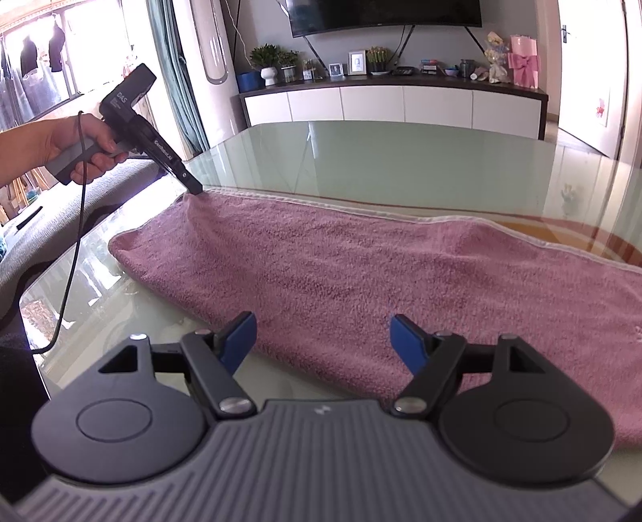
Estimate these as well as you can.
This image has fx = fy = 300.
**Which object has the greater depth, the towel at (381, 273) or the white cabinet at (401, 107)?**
white cabinet

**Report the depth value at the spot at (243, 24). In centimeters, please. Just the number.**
178.1

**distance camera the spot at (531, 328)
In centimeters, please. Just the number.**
15.2

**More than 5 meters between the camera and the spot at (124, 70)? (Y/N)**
N

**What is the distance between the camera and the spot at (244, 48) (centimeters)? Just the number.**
189.4

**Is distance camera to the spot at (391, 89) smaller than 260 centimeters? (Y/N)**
Y

